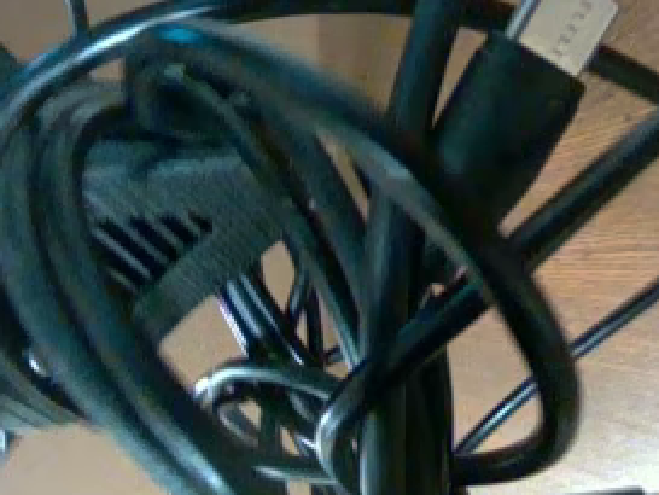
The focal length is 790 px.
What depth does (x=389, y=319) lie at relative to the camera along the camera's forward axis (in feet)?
0.303

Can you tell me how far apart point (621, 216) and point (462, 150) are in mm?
227

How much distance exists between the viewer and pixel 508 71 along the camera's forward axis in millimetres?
96

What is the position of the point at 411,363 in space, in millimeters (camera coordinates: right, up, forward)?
(10, -13, 91)

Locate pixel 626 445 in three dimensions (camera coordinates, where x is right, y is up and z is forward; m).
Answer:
(0.119, -0.079, 0.300)

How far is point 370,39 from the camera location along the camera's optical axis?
27.81 inches

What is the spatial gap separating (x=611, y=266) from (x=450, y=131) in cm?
23.4

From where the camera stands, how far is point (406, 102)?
96mm

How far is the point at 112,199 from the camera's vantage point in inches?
5.05

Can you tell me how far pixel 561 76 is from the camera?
3.80 inches

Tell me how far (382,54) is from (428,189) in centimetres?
60.8

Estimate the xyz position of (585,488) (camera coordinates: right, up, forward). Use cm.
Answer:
(11.3, -10.7, 33.4)

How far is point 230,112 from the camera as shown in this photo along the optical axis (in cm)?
11.7

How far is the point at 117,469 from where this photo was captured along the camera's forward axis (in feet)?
2.895

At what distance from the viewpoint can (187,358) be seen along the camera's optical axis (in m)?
0.882

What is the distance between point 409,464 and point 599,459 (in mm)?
262
